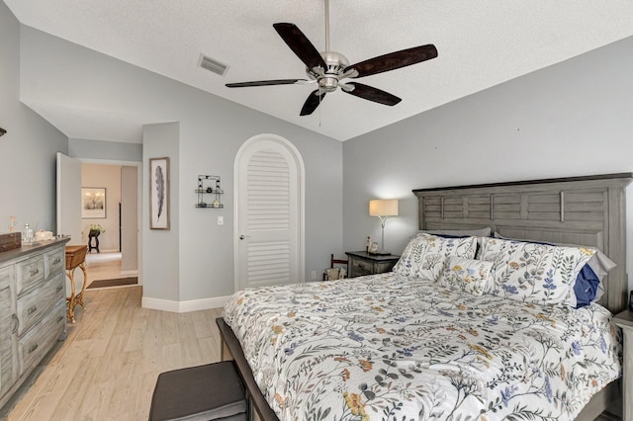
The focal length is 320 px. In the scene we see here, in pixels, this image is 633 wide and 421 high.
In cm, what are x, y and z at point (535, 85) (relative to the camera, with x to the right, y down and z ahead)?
(181, -103, 261)

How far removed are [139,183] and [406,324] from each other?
499 centimetres

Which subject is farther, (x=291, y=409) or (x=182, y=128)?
(x=182, y=128)

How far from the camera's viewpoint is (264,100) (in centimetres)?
420

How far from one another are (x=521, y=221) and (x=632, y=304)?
0.90 metres

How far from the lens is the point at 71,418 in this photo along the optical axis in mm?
2059

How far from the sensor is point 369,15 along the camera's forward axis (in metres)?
2.30

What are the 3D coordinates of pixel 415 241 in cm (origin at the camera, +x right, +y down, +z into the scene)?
(98, 31, 310)

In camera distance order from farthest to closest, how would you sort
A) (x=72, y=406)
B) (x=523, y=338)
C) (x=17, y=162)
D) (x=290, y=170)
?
(x=290, y=170)
(x=17, y=162)
(x=72, y=406)
(x=523, y=338)

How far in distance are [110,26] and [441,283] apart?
13.0 ft

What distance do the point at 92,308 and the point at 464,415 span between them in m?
4.79

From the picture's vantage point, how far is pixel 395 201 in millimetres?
3779

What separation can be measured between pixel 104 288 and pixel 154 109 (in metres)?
3.31

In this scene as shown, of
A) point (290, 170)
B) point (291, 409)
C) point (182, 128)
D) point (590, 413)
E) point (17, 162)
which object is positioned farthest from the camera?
point (290, 170)

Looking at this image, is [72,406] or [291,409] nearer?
[291,409]

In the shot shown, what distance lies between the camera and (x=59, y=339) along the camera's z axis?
3215 millimetres

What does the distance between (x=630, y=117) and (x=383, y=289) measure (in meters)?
2.03

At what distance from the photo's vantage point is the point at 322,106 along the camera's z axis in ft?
13.1

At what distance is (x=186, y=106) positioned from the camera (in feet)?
13.7

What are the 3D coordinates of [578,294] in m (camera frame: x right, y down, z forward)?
(1.68, 0.54, 2.03)

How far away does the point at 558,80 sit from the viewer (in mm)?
2469

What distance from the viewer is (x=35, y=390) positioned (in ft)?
7.73

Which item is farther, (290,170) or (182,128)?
(290,170)
